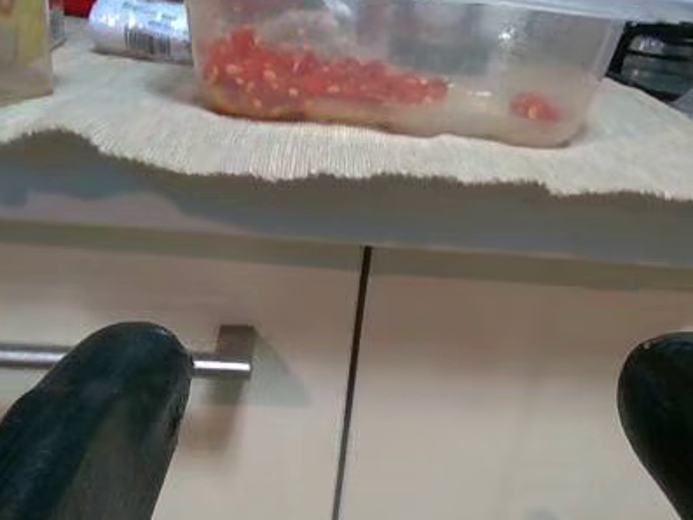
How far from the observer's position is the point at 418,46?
263mm

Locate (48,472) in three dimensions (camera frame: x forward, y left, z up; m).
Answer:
(0.063, 0.027, -0.019)

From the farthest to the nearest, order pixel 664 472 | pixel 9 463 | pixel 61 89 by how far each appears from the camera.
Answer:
pixel 61 89, pixel 664 472, pixel 9 463

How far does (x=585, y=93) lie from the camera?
0.277 metres

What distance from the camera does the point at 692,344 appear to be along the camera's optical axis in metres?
0.090

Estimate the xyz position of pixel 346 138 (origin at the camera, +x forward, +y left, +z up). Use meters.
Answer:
(0.261, 0.000, 0.044)

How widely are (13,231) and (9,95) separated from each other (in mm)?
49

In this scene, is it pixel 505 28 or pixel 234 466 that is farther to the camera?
pixel 234 466

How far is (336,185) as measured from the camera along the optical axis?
0.245 metres

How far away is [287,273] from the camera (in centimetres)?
28.7

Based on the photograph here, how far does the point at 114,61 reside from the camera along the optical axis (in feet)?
1.193

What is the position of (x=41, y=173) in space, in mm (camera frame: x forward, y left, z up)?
(239, 102, 29)

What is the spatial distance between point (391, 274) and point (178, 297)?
8.7 cm

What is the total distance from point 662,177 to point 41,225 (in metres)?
0.228

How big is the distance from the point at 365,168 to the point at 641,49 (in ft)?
1.327

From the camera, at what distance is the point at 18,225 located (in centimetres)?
26.7

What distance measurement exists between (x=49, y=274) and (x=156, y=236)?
0.045m

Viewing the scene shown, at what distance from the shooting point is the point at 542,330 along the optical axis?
307 millimetres

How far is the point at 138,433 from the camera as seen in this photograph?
0.264 feet

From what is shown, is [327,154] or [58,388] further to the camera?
[327,154]

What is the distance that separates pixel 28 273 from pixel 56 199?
45mm

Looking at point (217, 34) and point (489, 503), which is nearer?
point (217, 34)

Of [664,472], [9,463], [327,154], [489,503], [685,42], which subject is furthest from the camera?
[685,42]
